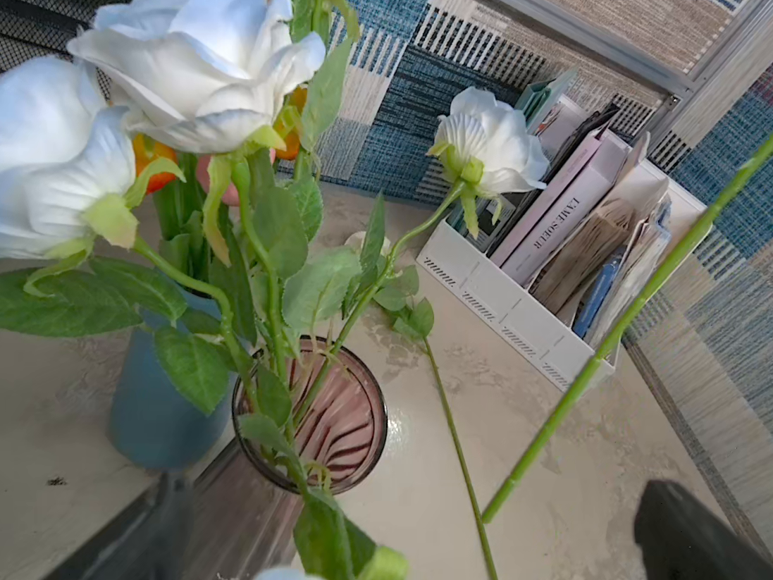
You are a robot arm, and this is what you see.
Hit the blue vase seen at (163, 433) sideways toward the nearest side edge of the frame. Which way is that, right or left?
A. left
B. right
A. left
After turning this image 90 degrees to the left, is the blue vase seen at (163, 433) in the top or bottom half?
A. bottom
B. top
A. bottom
